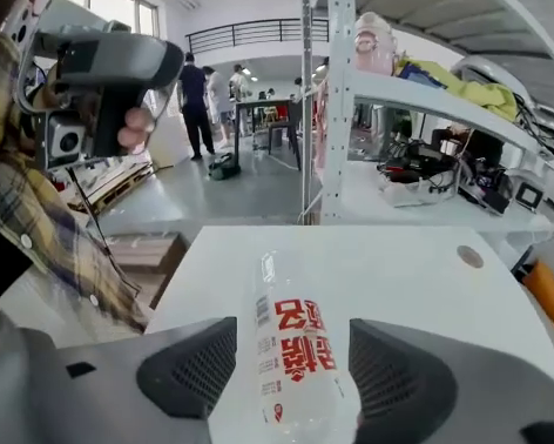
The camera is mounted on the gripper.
What's the distance from my viewpoint to pixel (180, 143), in meters? A rough figure will do.
Answer:
2.58
Tell me whether pixel (157, 135) is closer to the camera than pixel (329, 330). Return a boolean.
Answer:
false
From this vantage point, how far off is pixel (196, 94), in meters? A rough figure will do.
Answer:
2.32
